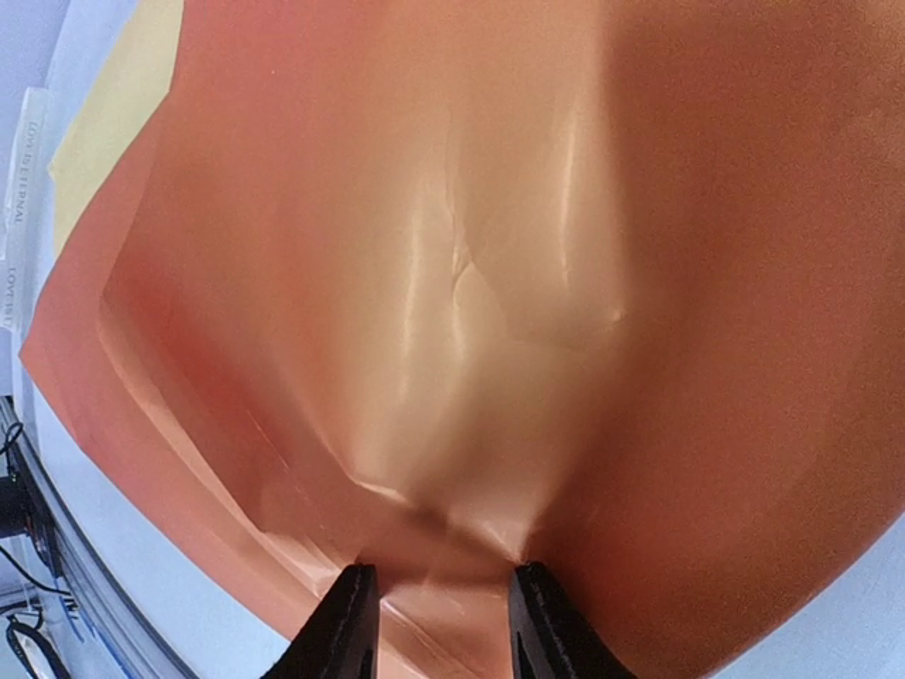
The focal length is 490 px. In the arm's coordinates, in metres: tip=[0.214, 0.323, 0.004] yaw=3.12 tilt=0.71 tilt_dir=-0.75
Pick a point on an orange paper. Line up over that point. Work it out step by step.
Orange paper: pixel (441, 293)
Spot straight below the gripper: (468, 572)
Error right in the picture ≈ -0.004 m
Error up in the picture ≈ 0.061 m
Picture right, in the arm's axes = (cos(yaw), sin(yaw)) = (cos(3.12), sin(3.12)) = (-1.000, 0.022)
Picture up, in the arm's axes = (-sin(yaw), cos(yaw)) = (-0.022, -1.000)
Move = error right × picture right + error up × picture up = -0.004 × (-1.000, 0.022) + 0.061 × (-0.022, -1.000) = (0.003, -0.061) m
Target = tip + move = (0.214, 0.323) + (0.003, -0.061) = (0.217, 0.262) m
Distance to move = √(0.003² + (-0.061)²) = 0.061 m
Already lined up (within 0.02 m)? 0.061 ≥ 0.02, so no
